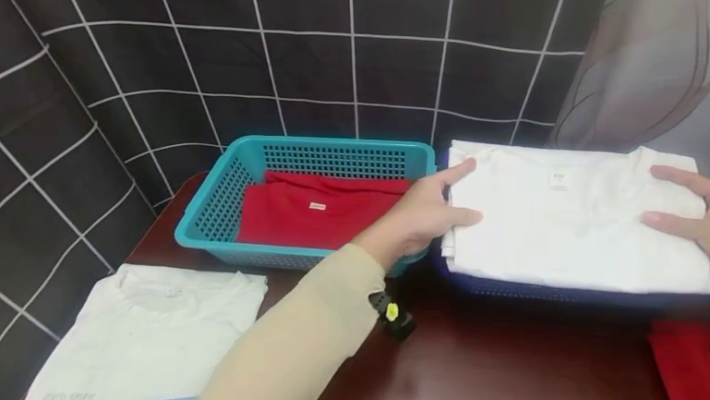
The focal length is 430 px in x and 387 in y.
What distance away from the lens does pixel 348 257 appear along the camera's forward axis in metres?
0.431

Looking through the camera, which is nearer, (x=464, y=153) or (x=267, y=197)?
(x=464, y=153)

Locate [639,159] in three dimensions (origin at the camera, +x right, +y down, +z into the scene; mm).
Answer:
(340, -53, 500)

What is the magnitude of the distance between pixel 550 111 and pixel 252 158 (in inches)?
19.23

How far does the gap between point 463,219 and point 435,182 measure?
2.20 inches

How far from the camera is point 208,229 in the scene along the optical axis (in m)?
0.661

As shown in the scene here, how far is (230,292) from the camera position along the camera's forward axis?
0.620m

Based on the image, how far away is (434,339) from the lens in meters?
0.584

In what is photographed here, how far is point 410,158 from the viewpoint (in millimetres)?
708

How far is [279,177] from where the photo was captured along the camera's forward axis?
2.560 ft

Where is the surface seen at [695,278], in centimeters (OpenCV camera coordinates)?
(33.1, 8.5, 41.2)

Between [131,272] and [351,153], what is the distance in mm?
389

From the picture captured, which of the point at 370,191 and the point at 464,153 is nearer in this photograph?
the point at 464,153

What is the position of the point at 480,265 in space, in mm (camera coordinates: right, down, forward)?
(136, 78, 469)

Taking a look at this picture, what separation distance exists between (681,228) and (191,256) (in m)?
0.653

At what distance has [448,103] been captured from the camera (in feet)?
2.072

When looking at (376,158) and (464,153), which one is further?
(376,158)

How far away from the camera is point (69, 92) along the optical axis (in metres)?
0.569

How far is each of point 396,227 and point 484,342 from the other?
0.253 metres

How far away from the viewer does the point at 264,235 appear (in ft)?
2.262

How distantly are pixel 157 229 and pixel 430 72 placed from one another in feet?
1.701
